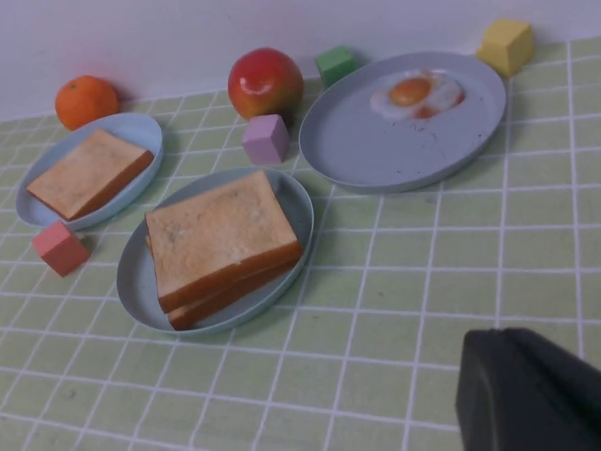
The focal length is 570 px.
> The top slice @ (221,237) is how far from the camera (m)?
0.459m
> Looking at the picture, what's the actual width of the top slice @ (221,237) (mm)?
112mm
